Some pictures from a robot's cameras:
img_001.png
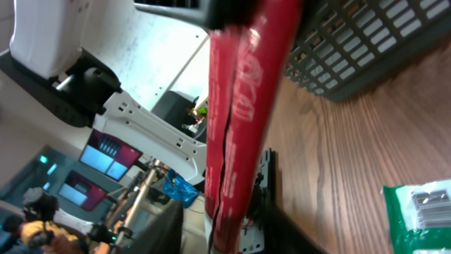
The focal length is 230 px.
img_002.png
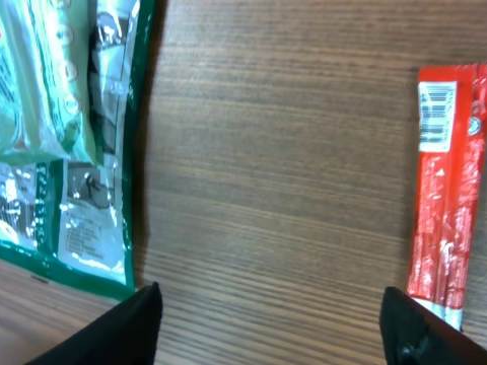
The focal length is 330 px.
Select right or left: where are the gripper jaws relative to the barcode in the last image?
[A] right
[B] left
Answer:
B
